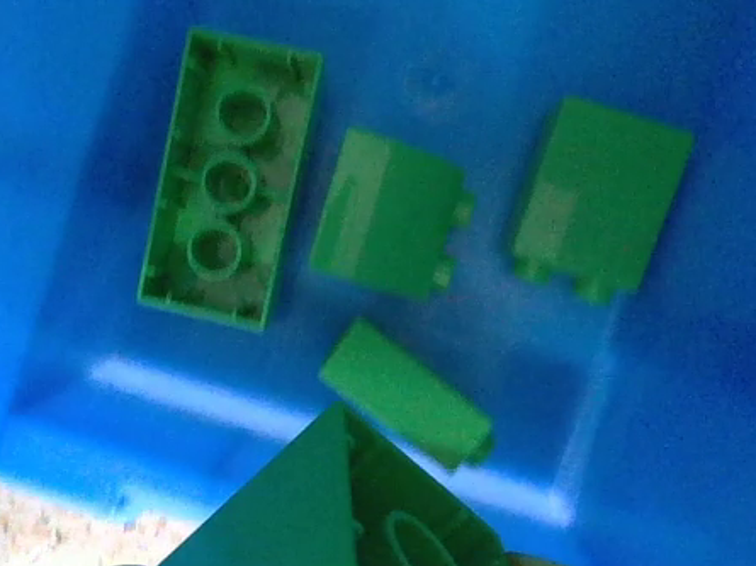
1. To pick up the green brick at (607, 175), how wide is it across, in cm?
3.2 cm.
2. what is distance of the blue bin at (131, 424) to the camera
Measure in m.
0.144 m.
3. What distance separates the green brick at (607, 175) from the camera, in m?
0.154 m.
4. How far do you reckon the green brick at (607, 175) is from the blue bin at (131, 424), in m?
0.122 m.
